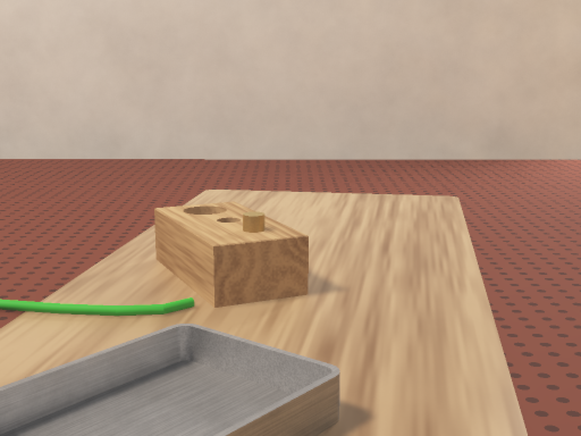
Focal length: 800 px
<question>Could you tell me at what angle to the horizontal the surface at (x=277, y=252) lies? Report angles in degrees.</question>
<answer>Approximately 90 deg</answer>
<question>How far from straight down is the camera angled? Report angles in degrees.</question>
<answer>Approximately 78 deg</answer>
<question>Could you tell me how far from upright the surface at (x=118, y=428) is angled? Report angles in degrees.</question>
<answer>Approximately 90 deg</answer>
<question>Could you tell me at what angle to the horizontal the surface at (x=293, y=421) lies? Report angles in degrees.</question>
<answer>Approximately 90 deg</answer>
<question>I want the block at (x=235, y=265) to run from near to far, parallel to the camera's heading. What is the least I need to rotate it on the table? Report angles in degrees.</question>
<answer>Approximately 25 deg</answer>
